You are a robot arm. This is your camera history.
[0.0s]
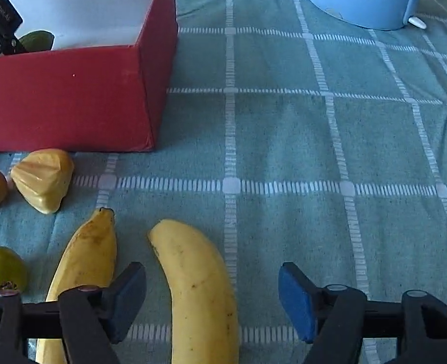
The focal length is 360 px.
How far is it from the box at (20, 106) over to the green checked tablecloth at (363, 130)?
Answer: 27.9 cm
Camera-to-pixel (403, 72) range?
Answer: 36.0 cm
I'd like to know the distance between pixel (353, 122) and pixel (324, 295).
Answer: 24.7 cm
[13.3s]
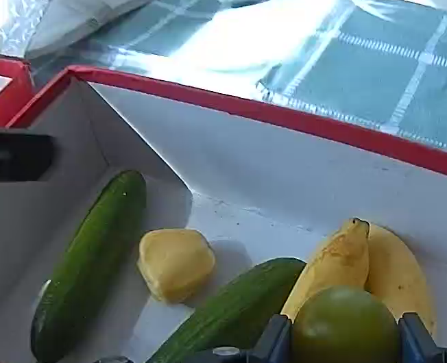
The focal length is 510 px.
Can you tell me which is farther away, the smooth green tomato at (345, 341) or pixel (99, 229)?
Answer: pixel (99, 229)
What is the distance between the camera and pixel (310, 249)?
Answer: 30.7 cm
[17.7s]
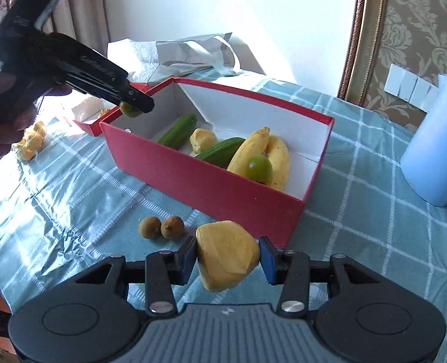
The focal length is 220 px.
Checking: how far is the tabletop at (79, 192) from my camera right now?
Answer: 32.8 cm
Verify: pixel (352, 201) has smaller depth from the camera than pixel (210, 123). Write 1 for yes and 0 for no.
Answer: 1
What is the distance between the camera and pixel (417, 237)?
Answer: 24.5 cm
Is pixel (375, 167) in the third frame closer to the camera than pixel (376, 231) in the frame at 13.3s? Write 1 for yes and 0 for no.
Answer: 0
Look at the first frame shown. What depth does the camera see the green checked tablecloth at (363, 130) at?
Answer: 30.4 cm
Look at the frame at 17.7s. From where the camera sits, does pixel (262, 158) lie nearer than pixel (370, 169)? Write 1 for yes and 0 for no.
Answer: 1
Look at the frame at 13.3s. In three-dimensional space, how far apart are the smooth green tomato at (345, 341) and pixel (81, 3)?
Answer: 49.5 cm
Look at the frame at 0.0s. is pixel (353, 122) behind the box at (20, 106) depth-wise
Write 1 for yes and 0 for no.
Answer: 1
